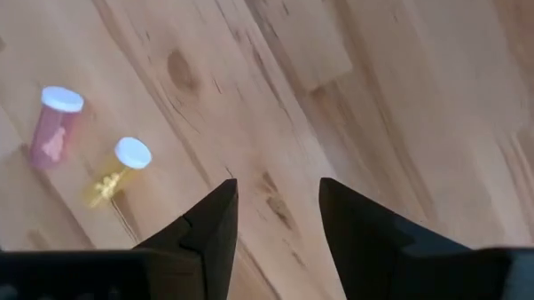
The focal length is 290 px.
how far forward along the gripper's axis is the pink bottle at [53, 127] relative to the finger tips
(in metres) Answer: 0.121 m in the pointing direction.
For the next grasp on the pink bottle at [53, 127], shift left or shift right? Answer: Left, judging by the image.
